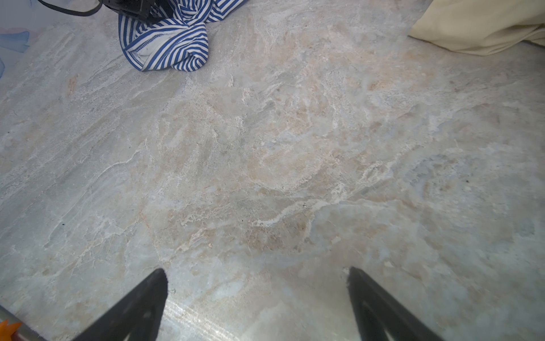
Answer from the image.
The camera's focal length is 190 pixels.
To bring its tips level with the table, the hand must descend 0.130 m.
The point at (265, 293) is 0.000 m above the table.
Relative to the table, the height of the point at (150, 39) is 0.033 m.
